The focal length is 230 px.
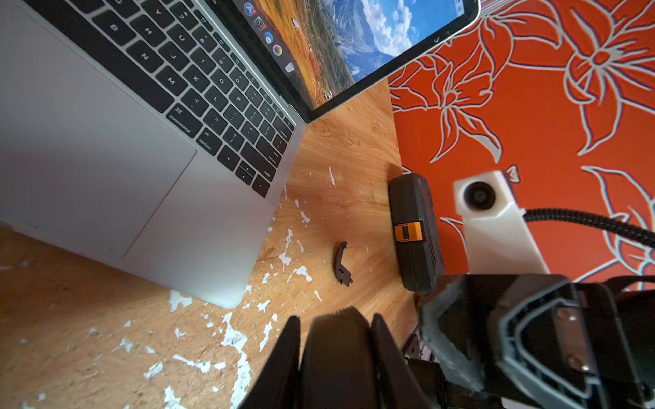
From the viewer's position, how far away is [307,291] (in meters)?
0.262

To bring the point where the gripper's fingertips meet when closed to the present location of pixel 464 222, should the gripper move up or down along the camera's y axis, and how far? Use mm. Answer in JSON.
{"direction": "up", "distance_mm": 32}

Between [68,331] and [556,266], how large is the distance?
0.792 meters

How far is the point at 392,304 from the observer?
1.475 ft

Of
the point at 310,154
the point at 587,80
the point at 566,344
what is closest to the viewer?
the point at 566,344

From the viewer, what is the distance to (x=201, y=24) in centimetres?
20.0

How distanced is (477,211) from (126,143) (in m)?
0.246

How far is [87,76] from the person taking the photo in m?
0.133

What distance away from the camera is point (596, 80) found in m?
0.511

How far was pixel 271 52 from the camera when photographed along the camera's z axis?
9.46 inches

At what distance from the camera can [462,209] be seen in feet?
0.593

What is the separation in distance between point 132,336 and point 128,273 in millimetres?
35

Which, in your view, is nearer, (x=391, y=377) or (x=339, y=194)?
(x=391, y=377)

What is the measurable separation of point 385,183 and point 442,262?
0.759 ft

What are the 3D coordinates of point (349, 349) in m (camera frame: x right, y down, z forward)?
(0.006, 0.043, 0.070)

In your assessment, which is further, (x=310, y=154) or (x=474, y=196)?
(x=310, y=154)

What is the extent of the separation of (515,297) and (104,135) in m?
0.239

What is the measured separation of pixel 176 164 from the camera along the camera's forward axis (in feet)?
0.539

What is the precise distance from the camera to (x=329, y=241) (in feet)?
1.026

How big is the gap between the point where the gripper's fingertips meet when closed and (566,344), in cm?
12.4

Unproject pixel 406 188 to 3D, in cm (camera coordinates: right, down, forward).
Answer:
(16.7, -2.0, 50.8)

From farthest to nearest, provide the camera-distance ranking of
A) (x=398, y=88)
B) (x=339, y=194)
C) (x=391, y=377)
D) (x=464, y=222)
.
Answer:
(x=398, y=88) → (x=339, y=194) → (x=464, y=222) → (x=391, y=377)

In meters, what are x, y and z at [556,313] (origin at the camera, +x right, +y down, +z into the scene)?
(0.120, 0.058, 0.122)

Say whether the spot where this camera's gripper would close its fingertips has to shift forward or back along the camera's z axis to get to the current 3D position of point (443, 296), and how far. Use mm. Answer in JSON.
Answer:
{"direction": "forward", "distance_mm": 42}

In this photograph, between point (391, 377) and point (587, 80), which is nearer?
point (391, 377)

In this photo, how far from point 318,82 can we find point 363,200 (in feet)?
0.724

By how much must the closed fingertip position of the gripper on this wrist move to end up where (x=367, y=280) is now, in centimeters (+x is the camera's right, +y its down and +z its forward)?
(6.1, 7.8, 28.8)
